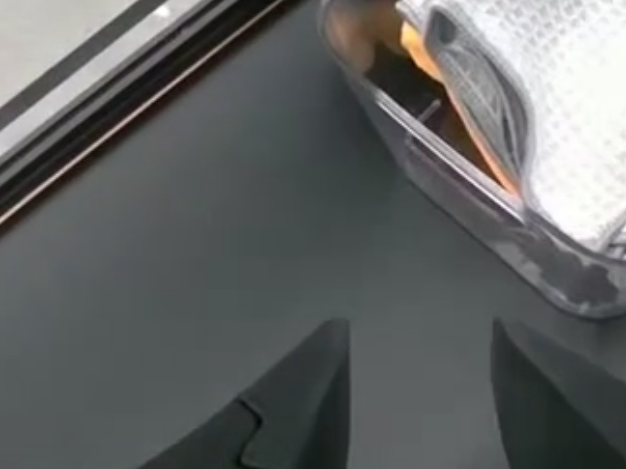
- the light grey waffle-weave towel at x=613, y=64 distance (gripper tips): 9 in
